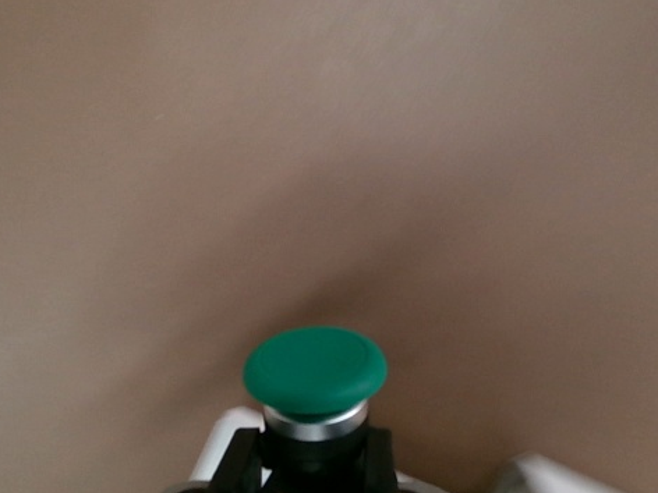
1. Tell me the distance from the camera to the surface at (218, 245).
about 357 millimeters
2. how far away is the surface at (338, 43) from the camera in this shot
about 325 millimeters
3. I want to know how far the surface at (607, 94) is from the camera.
about 321 millimeters
4. So how far away from us is the surface at (586, 439) in this picture?
about 370 millimeters
5. quick q: the surface at (276, 415) under 71 millimeters from the cam?
no
6. What's the distance from my viewpoint to the surface at (62, 380)?
about 385 millimeters
